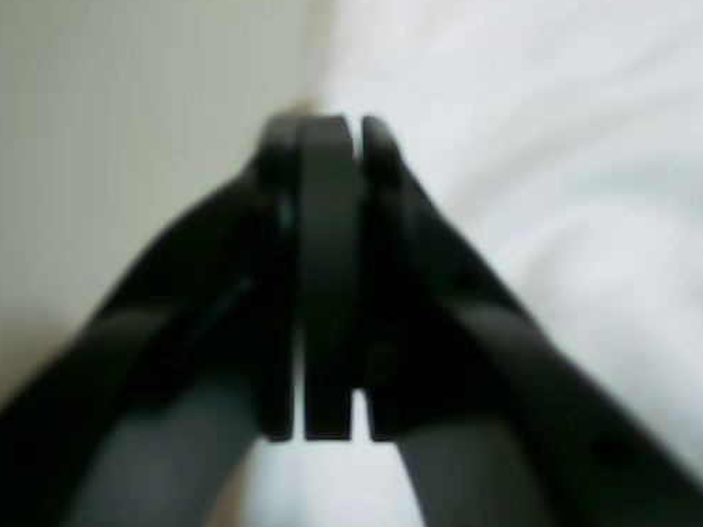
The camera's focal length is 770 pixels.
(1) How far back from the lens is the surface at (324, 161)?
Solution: 0.106 m.
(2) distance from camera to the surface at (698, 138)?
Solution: The depth is 0.188 m.
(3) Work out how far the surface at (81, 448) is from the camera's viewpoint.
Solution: Estimated at 0.062 m.
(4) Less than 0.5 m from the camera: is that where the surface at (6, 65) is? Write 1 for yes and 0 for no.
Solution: 1
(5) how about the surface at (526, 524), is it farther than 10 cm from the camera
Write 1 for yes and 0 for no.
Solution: 0
